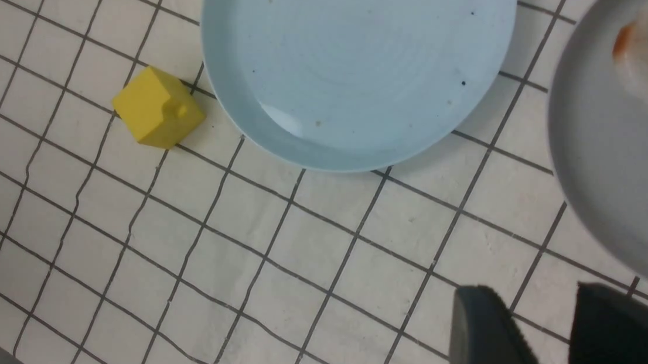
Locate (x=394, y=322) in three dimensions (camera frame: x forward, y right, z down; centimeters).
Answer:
(31.3, 4.2, 8.4)

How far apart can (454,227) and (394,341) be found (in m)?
0.076

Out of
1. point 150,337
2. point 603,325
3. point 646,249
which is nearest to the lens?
point 603,325

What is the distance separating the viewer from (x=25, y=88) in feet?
1.314

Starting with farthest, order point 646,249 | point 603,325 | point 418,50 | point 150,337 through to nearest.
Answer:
point 150,337 → point 418,50 → point 646,249 → point 603,325

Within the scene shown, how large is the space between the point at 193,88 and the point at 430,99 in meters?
0.159

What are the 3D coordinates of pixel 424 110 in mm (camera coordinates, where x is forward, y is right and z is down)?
(314, 59, -42)

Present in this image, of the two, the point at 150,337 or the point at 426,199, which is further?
the point at 150,337

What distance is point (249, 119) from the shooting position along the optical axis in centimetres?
33.5

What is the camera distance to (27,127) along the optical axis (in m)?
0.398

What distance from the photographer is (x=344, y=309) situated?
1.056 ft

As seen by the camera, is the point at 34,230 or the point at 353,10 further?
the point at 34,230

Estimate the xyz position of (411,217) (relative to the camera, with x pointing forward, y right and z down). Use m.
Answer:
(0.315, 0.052, 0.021)

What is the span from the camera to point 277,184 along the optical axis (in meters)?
0.339

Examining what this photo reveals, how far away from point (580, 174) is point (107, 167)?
0.997ft

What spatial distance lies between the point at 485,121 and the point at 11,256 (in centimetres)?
34.8

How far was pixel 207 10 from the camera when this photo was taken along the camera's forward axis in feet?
1.119

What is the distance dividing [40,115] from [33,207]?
68 mm

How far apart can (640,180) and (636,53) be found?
6.6cm

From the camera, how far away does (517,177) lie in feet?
0.985

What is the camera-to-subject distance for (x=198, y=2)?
14.40 inches

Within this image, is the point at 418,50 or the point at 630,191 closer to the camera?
the point at 630,191

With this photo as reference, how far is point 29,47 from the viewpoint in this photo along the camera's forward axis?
402 mm
